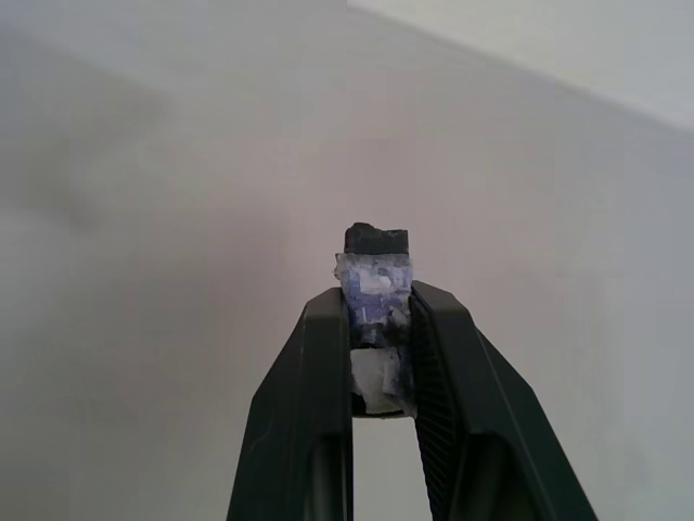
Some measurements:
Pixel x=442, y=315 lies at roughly 7.5 centimeters from the camera.
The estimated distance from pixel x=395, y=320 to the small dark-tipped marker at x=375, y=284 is 0.8 centimeters.
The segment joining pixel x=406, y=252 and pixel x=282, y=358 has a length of 3.8 centimeters.
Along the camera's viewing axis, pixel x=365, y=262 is 9.0 centimeters out.
